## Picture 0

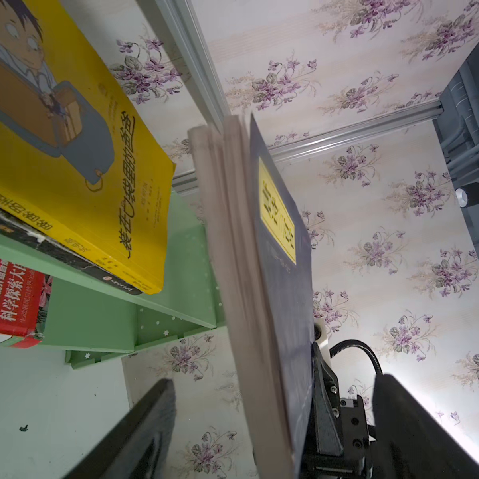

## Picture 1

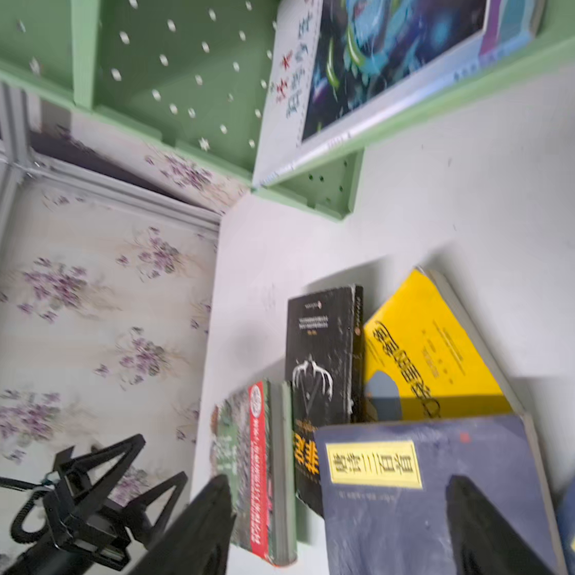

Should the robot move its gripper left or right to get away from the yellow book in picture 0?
right
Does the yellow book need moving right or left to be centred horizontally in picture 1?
left
